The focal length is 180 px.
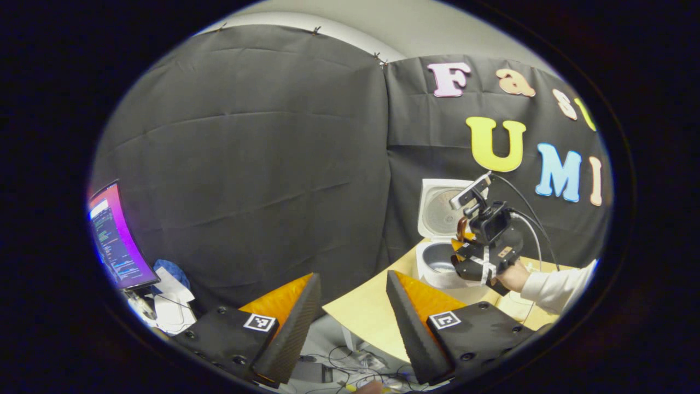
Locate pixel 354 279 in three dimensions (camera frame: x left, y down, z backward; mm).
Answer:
(-35, 667, -1157)

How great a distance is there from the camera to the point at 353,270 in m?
1.128

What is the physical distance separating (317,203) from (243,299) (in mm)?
709

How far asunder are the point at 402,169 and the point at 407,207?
302 millimetres

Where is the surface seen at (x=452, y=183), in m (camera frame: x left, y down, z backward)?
(-0.351, -0.064, -0.519)

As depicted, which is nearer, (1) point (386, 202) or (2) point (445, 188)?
(2) point (445, 188)

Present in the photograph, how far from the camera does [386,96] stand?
108.7cm

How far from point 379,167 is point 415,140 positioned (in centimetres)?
32.7

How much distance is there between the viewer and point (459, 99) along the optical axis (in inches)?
29.08

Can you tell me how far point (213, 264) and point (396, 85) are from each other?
5.504ft

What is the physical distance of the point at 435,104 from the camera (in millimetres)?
868

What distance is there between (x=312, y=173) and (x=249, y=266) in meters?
0.588

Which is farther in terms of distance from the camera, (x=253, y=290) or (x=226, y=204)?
(x=253, y=290)

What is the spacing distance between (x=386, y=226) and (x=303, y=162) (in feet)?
2.890

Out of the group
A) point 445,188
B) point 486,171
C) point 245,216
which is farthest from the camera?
point 486,171

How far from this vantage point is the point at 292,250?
80.1 centimetres

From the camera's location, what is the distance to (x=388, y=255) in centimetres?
135.5

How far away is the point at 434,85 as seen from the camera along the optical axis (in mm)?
822

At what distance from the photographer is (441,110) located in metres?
0.856

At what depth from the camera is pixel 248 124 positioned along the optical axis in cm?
55.9

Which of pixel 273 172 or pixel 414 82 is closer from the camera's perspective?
pixel 273 172

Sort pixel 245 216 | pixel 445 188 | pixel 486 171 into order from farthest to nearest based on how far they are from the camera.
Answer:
pixel 486 171, pixel 245 216, pixel 445 188

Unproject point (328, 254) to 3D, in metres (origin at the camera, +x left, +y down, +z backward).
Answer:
(0.122, 0.363, -0.964)
